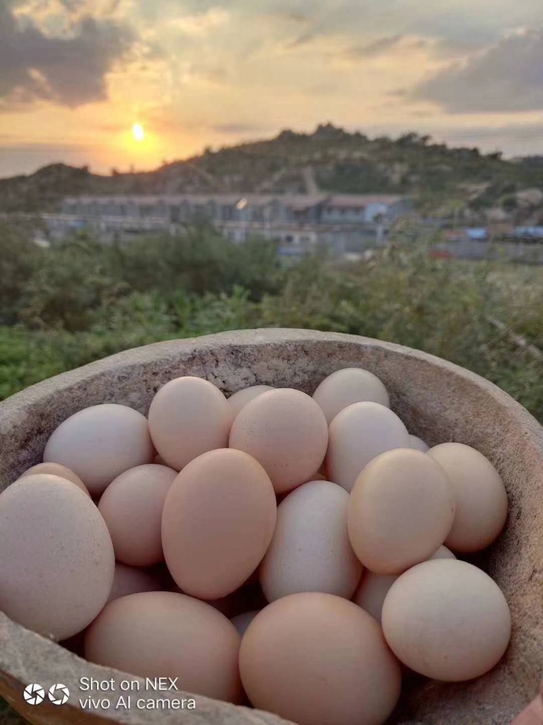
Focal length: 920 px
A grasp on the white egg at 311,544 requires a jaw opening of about 4 cm.
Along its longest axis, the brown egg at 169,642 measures 6 cm.
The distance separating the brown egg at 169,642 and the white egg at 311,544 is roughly 7 cm.
